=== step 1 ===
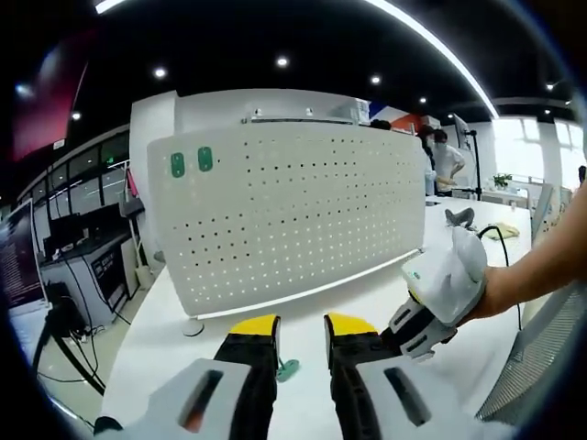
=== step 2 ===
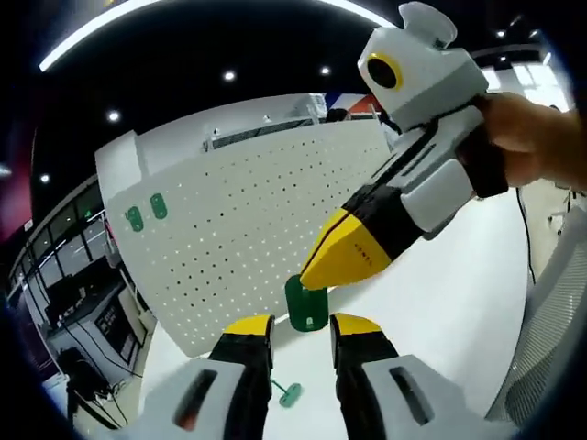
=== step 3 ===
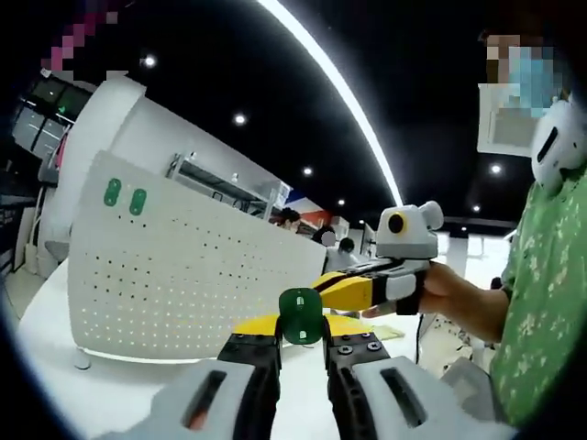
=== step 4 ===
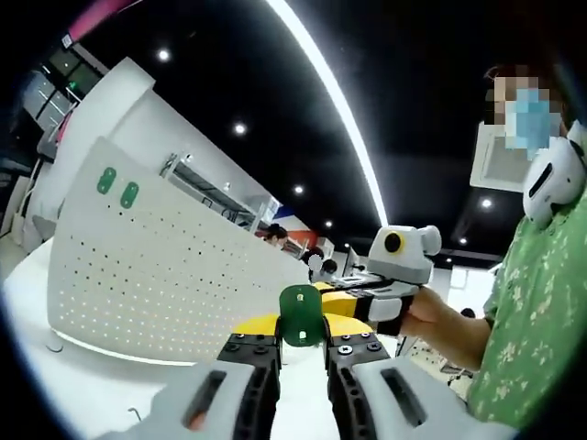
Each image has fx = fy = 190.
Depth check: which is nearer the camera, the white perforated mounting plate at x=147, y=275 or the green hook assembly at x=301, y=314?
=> The green hook assembly
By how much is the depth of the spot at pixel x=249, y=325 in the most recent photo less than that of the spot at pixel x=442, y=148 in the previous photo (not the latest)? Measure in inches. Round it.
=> 84 inches
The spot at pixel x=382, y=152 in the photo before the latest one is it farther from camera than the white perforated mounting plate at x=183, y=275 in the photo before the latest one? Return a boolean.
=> True
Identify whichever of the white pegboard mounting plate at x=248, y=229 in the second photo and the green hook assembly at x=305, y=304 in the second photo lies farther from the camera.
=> The white pegboard mounting plate
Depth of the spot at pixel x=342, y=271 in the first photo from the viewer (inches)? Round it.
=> 18 inches
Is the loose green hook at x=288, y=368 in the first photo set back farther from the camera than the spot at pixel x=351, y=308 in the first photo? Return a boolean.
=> False
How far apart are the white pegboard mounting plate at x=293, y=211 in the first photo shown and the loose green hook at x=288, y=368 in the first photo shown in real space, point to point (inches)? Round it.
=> 11 inches
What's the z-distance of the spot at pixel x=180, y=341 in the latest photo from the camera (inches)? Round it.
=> 12 inches
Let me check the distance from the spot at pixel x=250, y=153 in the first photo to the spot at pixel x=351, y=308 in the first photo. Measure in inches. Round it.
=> 14 inches
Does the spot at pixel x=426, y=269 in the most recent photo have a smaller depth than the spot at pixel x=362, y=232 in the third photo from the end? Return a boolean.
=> False
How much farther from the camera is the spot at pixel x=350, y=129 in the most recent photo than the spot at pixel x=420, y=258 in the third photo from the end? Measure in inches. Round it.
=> 52 inches
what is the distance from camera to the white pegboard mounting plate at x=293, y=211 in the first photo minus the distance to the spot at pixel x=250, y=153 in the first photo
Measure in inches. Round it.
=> 2 inches
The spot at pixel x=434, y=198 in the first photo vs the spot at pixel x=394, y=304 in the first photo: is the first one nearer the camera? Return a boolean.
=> False
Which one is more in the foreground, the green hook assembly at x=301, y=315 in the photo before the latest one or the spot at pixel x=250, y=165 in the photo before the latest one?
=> The green hook assembly at x=301, y=315 in the photo before the latest one
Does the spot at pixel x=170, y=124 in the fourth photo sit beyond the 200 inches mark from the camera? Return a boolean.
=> False
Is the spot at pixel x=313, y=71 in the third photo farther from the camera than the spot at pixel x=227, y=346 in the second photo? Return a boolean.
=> True
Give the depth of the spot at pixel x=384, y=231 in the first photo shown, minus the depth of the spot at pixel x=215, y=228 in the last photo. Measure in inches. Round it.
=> 4 inches
